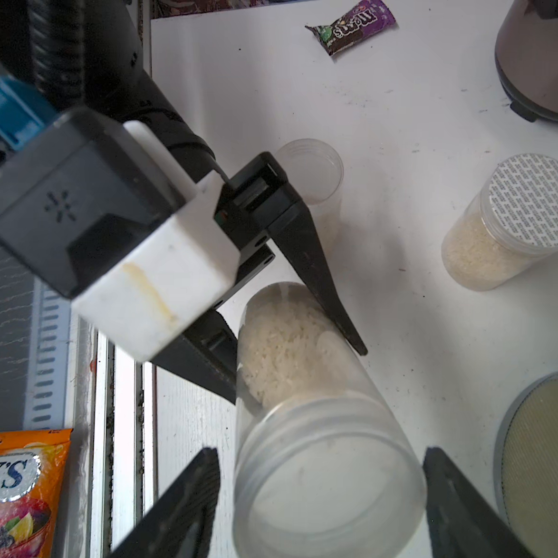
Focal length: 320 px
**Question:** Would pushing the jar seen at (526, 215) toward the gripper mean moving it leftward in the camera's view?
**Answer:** yes

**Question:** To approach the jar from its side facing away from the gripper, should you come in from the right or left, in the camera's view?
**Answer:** right

